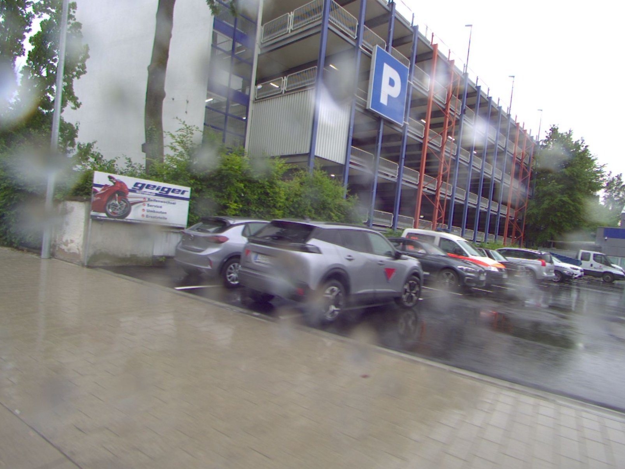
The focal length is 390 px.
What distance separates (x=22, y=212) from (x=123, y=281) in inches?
176

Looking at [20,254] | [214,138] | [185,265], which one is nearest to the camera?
[185,265]

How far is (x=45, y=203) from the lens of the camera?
952 cm

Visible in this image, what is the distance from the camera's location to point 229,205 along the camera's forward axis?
37.7ft

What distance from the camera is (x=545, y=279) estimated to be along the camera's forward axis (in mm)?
18507

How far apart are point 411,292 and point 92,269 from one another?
6889 mm

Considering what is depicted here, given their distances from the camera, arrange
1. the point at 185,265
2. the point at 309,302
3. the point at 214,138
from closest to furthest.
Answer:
the point at 309,302, the point at 185,265, the point at 214,138

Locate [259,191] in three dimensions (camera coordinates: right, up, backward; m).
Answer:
(-1.65, 1.28, -12.19)

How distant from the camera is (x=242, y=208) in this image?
471 inches

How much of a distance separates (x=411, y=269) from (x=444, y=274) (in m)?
4.69

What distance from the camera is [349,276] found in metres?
6.23

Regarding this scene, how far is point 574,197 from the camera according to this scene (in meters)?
36.7

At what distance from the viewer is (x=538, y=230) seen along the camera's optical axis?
39.5m

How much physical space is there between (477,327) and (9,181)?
1096 centimetres

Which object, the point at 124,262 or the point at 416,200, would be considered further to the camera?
the point at 416,200

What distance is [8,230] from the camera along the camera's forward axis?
33.9ft

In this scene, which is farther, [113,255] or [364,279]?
[113,255]

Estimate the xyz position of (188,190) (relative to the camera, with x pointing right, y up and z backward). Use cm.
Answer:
(-316, 108, -1008)

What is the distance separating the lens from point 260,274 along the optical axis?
6020mm

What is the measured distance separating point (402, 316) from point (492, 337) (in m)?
1.62

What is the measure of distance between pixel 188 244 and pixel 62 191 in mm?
4500

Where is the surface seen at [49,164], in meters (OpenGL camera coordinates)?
(-5.90, 1.50, -9.04)

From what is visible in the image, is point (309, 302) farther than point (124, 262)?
No
